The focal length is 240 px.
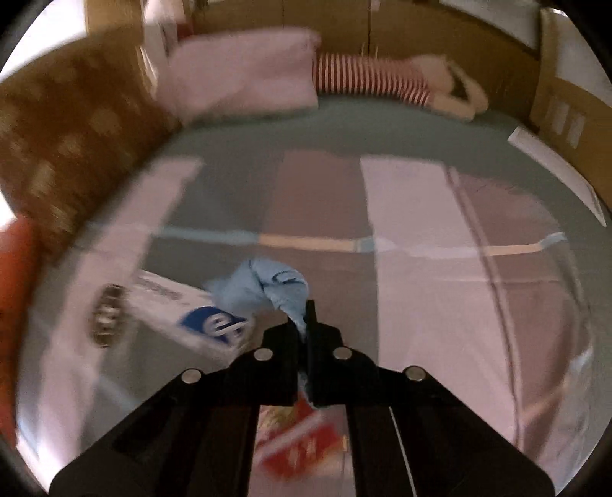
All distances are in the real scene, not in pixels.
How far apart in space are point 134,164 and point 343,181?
43.4cm

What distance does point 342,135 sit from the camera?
1.425ft

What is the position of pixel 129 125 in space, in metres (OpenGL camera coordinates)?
(-0.376, 0.266, -0.351)

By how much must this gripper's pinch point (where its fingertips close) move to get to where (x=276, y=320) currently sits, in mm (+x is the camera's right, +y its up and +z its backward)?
(-25, -27, -71)

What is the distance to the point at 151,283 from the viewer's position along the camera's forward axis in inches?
7.53

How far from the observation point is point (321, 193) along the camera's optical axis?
1.014 feet

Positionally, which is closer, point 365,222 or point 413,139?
point 365,222

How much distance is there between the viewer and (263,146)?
414 mm

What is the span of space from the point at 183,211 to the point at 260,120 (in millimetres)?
345

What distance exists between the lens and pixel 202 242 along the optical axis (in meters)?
0.26

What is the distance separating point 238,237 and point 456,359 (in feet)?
0.86

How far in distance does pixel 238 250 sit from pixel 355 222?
0.457ft

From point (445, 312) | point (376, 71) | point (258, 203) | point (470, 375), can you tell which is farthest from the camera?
point (376, 71)

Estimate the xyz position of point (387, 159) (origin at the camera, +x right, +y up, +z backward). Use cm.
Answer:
(14.3, 15.2, -36.7)

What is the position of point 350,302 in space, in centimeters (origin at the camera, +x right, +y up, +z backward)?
(4.3, -4.9, -21.0)

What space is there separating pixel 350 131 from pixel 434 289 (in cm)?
37.9

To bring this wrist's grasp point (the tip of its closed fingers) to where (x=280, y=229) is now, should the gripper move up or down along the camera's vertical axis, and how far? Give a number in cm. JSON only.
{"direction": "up", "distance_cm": 5.9}

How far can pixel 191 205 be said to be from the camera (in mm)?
312

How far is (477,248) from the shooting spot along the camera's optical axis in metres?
0.24

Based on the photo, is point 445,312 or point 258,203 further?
point 258,203

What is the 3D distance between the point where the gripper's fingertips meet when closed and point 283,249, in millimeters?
129

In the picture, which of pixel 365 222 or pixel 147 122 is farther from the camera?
pixel 147 122

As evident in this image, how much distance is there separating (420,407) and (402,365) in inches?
5.27

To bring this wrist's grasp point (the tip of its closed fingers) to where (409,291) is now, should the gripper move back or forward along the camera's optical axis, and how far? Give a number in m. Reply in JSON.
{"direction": "forward", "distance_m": 0.082}

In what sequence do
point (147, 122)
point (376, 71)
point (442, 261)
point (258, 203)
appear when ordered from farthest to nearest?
point (376, 71), point (147, 122), point (258, 203), point (442, 261)

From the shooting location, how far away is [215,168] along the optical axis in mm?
373

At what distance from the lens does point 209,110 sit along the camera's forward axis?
0.51 meters
